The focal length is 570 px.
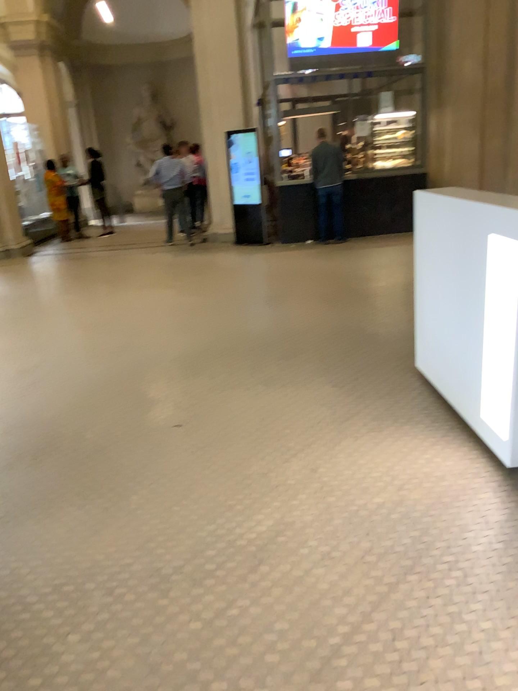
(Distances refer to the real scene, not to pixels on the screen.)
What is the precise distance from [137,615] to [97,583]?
0.25 m

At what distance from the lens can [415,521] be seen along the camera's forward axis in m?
2.31

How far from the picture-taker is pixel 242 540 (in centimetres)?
228

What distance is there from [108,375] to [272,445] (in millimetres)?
1691

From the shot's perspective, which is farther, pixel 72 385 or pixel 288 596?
pixel 72 385

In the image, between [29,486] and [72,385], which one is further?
[72,385]

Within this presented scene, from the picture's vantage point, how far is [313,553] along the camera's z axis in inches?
85.4

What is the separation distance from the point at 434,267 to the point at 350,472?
118 cm

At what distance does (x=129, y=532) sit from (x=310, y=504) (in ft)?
2.52

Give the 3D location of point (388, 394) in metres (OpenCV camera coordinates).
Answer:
(0.79, 0.31, 3.51)

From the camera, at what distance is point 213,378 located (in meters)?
3.98

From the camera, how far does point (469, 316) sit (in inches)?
105

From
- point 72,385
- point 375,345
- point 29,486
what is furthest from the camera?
point 375,345

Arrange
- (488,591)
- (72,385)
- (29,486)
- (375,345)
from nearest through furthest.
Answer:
(488,591) < (29,486) < (72,385) < (375,345)

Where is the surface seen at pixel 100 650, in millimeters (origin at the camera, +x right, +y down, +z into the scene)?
(-505, 968, 1808)

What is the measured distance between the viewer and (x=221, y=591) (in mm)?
2014

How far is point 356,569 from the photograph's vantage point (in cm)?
207

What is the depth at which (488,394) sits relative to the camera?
2564mm

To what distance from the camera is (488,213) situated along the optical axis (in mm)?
2371

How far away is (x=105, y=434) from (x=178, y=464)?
2.00 feet

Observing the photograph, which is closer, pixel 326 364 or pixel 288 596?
pixel 288 596

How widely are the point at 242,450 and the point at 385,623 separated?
129 cm

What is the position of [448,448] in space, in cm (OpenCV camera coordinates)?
(93, 52, 283)
